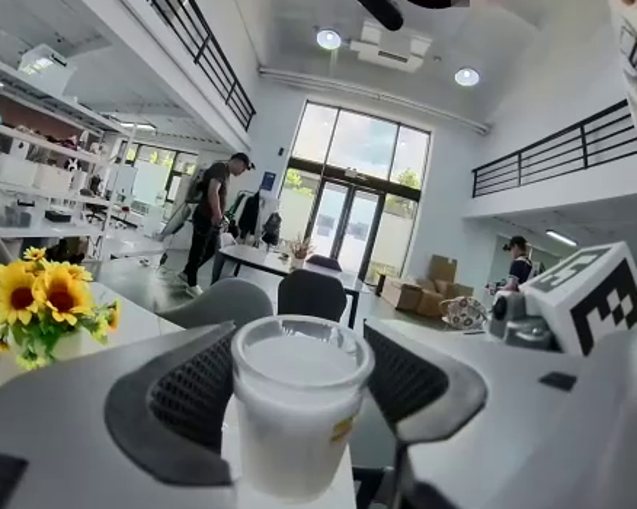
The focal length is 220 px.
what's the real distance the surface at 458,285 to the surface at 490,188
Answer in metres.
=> roughly 2.39 m
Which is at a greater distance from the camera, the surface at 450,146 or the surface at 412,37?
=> the surface at 450,146
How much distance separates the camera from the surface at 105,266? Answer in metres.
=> roughly 1.90 m
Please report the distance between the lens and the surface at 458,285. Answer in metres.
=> roughly 4.79 m
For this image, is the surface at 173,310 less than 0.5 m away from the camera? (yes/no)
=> no
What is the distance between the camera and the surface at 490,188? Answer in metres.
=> roughly 4.34 m
